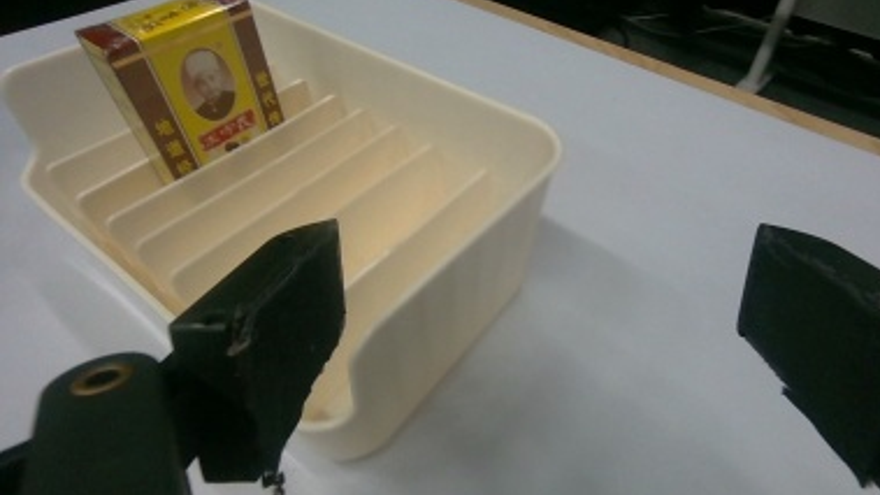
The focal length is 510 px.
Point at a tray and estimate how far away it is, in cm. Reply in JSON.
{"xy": [488, 240], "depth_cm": 17.8}
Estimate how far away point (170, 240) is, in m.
0.203
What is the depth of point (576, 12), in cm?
177.1
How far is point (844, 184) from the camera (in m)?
0.333
